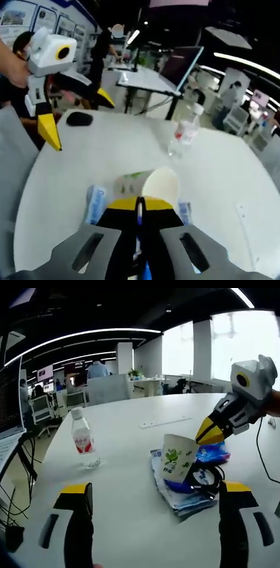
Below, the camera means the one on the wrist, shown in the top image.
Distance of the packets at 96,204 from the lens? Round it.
20 centimetres
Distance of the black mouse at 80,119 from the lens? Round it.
39 centimetres
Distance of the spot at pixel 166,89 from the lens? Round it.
48 centimetres
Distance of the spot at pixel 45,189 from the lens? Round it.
19 centimetres
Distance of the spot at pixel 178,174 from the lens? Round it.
33 centimetres
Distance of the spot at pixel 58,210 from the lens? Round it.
17 centimetres
